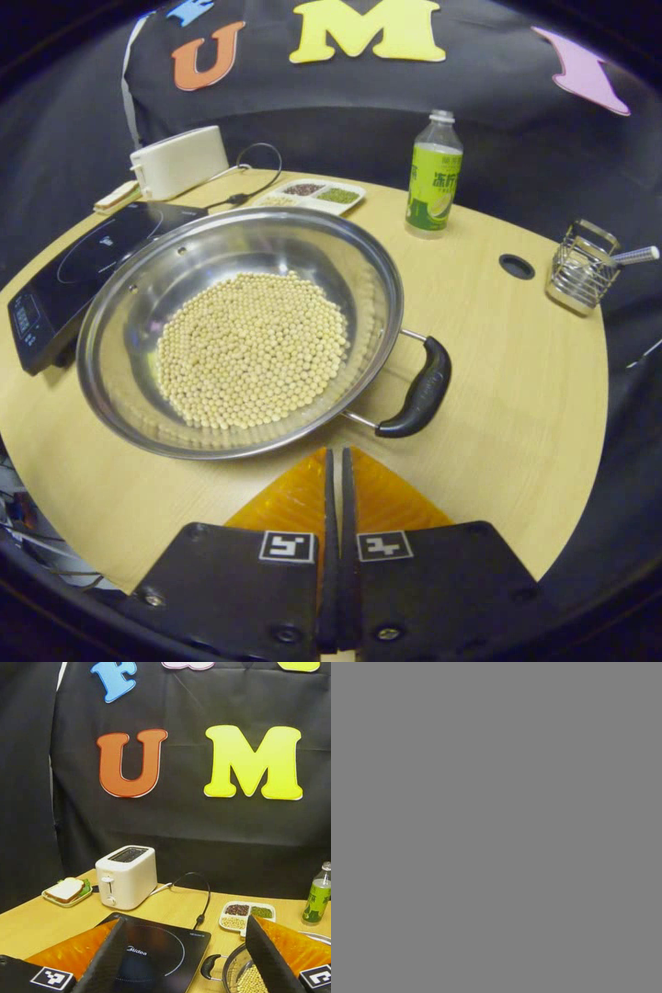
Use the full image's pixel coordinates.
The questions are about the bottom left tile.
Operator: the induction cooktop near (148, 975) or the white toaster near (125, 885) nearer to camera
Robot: The induction cooktop
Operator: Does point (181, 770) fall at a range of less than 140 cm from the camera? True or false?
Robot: True
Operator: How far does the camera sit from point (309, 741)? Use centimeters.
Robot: 65.0 cm
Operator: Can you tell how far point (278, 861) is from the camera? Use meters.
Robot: 0.753 m
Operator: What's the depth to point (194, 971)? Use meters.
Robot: 0.349 m
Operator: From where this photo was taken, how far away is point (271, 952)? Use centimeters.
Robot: 9.5 cm
